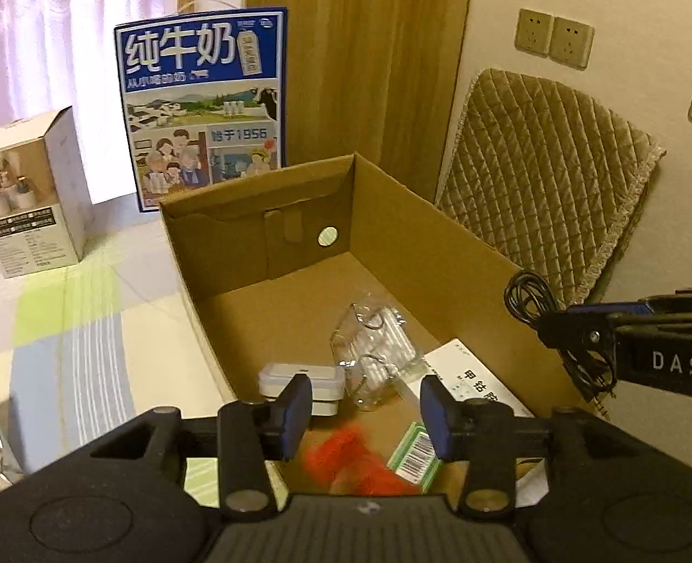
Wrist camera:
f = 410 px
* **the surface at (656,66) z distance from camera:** 47 cm
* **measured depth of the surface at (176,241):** 37 cm
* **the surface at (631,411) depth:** 68 cm
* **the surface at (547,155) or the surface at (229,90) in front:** the surface at (229,90)
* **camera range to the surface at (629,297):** 66 cm
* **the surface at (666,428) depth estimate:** 60 cm
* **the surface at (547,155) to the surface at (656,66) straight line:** 27 cm
